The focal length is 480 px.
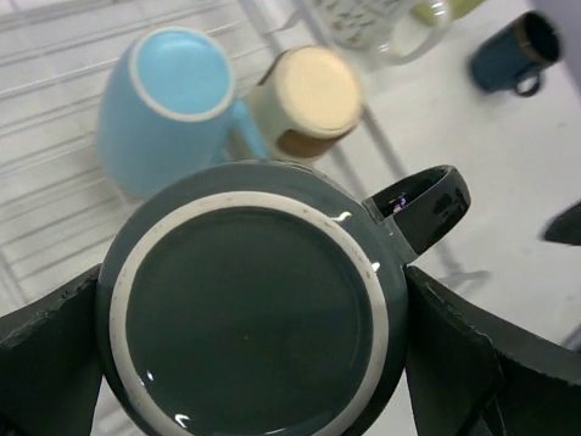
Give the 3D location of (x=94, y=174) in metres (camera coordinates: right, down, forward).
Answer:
(-0.152, -0.034, 0.364)

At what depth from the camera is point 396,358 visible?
0.12m

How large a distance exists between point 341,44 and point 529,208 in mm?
287

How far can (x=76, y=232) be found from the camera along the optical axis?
0.35 m

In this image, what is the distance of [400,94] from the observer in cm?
51.1

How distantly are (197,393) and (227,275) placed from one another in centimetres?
3.1

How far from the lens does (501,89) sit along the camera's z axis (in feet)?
1.81

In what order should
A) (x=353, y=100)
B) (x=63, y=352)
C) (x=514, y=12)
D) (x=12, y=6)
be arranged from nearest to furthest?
(x=63, y=352) < (x=353, y=100) < (x=12, y=6) < (x=514, y=12)

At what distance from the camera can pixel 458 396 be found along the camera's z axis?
0.10 metres

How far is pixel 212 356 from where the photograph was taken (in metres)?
0.12

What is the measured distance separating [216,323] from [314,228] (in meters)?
0.04

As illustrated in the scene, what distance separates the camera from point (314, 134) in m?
0.30

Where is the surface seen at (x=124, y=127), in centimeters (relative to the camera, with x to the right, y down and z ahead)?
(-9.1, -5.0, 25.8)

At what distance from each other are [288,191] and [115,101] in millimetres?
174

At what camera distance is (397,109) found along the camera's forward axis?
505 millimetres

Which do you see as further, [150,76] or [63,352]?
[150,76]

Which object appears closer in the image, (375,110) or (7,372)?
(7,372)

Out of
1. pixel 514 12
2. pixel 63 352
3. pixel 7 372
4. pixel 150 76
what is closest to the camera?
pixel 7 372

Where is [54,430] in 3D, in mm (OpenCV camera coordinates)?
(-50, 45, 99)

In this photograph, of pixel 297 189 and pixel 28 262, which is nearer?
pixel 297 189

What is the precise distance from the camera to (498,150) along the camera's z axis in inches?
21.79

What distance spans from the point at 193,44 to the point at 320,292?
18.5cm

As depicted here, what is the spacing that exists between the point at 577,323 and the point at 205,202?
563 millimetres
